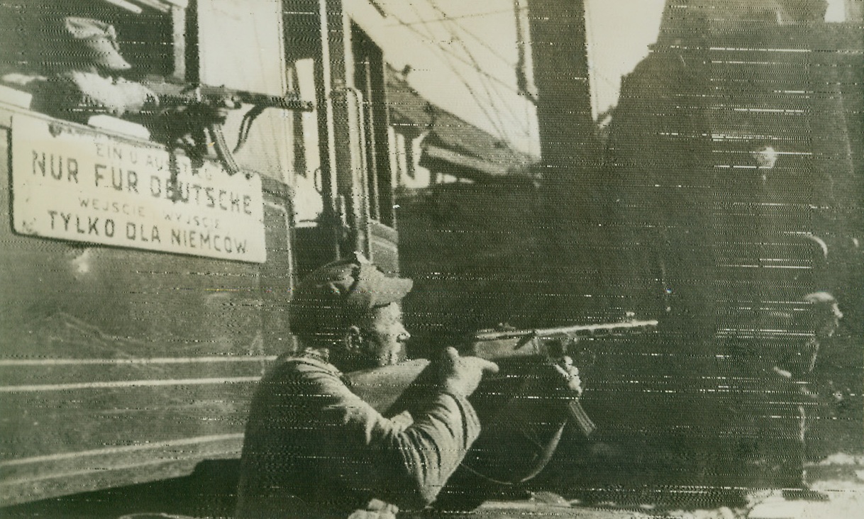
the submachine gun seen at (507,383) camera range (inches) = 93.5
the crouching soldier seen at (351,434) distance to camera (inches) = 90.5
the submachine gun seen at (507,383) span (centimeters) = 75.9
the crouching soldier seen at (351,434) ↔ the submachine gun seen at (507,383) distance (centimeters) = 40.6
